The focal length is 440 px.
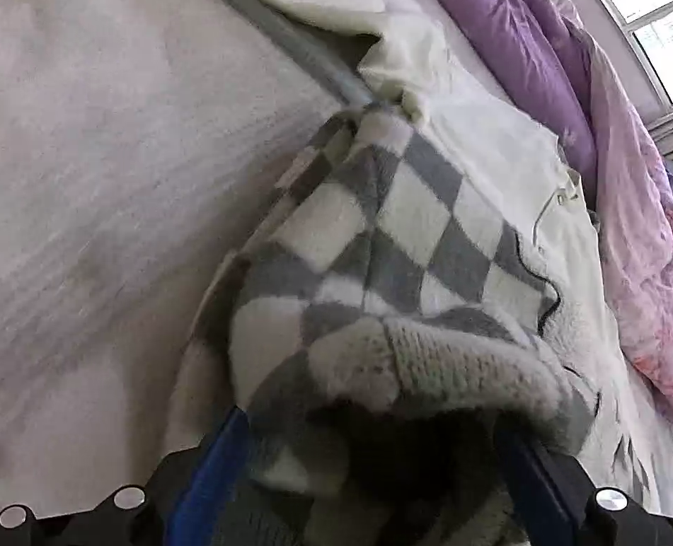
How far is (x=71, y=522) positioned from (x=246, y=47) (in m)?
0.307

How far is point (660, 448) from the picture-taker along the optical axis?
74.2cm

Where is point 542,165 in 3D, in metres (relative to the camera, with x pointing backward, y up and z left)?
(-0.535, 0.152, -0.279)

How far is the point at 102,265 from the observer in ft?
0.575

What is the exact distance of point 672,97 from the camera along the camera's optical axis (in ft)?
7.403

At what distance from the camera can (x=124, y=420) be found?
0.519 feet

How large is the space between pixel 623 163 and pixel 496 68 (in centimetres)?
30.7

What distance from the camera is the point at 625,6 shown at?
2.117 metres

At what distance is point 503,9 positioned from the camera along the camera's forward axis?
649mm

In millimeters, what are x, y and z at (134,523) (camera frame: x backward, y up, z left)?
(-65, -46, 39)

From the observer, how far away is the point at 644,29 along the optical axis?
83.67 inches

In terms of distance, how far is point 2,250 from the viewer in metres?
0.146

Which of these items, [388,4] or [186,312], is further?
[388,4]

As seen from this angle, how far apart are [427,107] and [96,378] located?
31.7cm

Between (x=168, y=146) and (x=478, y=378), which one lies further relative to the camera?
(x=168, y=146)

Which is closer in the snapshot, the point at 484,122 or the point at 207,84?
the point at 207,84

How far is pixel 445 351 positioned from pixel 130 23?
0.276m

